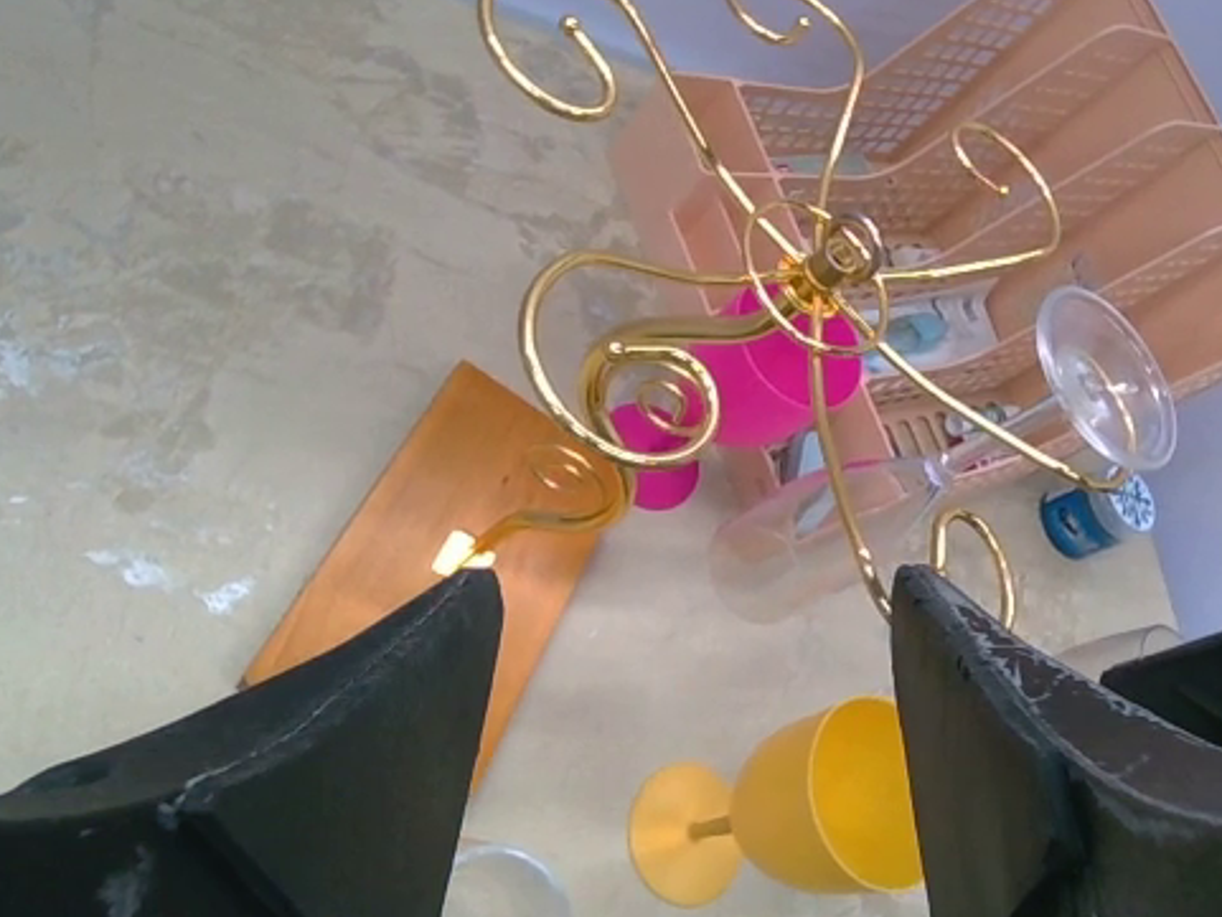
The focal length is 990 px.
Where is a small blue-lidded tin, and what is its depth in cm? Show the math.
Position in the image: (1083, 524)
Edge pixels: (1046, 530), (1155, 506)
Span in the image = sqrt((1155 - 1046)^2 + (530 - 506)^2) = 112 px
Real span ≈ 9.1 cm
Distance from the camera = focal length * real span / span in the image = 990 * 9.1 / 112 = 80.4 cm
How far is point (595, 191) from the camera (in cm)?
71.5
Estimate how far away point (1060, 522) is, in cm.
83.3
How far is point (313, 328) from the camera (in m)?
0.550
